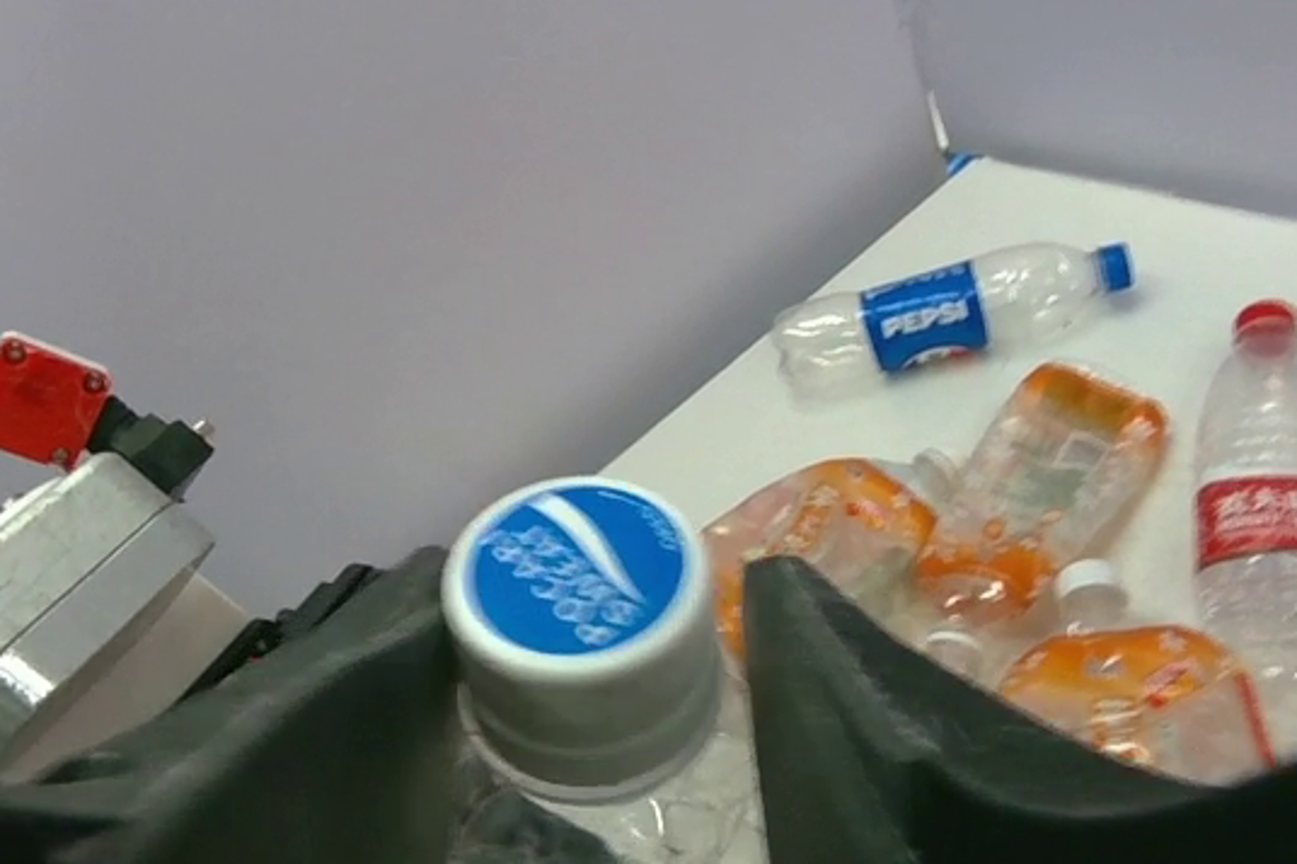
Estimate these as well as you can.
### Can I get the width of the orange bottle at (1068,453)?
3.2 in

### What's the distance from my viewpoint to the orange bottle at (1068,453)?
22.7 in

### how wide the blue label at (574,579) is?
0.9 in

